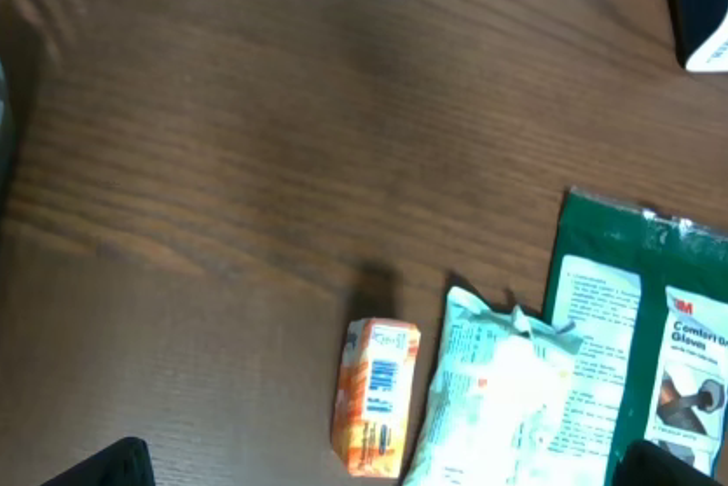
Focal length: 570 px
To get the mint-green packet at x=652, y=285 over to the small orange packet at x=381, y=341, would it have to go right or left in the image? left
If we drive the gripper forward 3 inches, do the fingertips stop short of the point where they'd be even with the small orange packet at x=381, y=341? True or false? true
